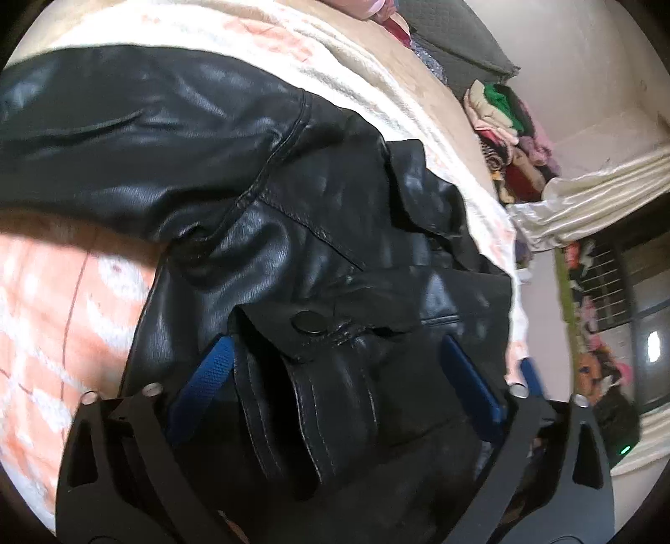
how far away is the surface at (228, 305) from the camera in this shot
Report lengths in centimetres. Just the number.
11.7
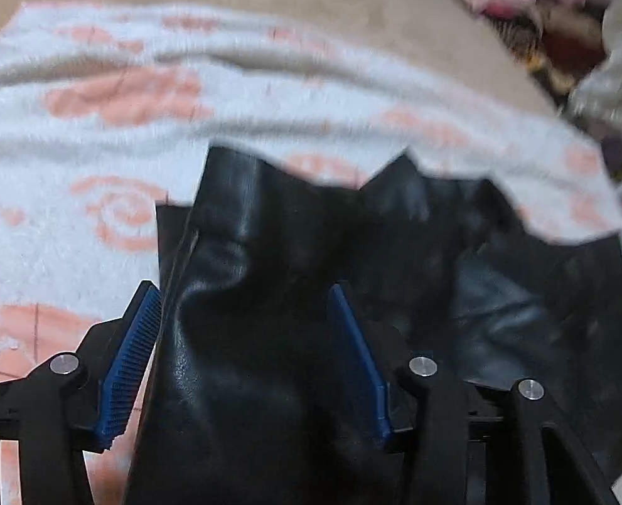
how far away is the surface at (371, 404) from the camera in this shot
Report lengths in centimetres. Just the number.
7.8
